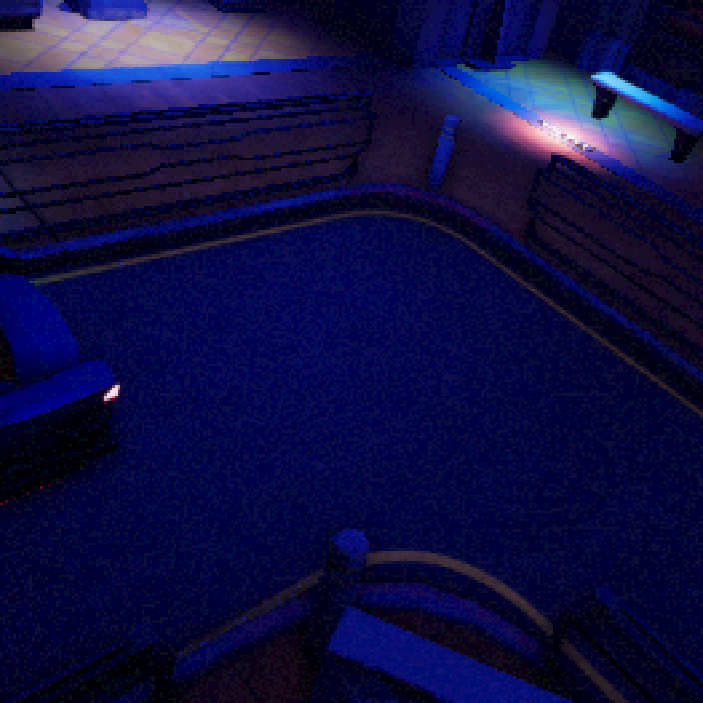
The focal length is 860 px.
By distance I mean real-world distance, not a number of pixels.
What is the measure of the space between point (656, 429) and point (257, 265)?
467 cm

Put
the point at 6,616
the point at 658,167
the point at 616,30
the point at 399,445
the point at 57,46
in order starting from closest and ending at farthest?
the point at 6,616, the point at 399,445, the point at 57,46, the point at 658,167, the point at 616,30

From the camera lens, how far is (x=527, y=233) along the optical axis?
11086mm

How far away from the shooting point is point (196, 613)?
628cm

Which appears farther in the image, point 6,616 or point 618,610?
point 6,616

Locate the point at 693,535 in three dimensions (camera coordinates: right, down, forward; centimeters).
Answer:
(311, 162, 767)

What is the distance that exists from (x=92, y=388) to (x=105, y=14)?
34.3 ft

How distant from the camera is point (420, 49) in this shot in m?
15.3

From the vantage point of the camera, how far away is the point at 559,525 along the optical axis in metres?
7.49

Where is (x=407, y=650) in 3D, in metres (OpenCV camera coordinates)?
(0.35, 1.65, 5.06)

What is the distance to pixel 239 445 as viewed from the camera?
24.8 ft

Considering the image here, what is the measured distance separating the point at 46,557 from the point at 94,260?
12.2ft

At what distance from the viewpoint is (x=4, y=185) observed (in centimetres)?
966

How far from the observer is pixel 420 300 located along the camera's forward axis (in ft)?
32.2

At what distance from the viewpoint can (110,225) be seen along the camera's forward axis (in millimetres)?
9446

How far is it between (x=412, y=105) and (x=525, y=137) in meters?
1.98

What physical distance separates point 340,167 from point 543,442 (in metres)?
5.21

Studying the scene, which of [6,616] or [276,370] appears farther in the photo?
[276,370]

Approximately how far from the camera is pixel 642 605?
6.98 meters

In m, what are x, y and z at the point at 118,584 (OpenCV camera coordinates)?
(-1.56, 1.55, 6.36)

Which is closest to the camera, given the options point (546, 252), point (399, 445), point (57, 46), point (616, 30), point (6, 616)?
point (6, 616)

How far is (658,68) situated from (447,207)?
8.66 m
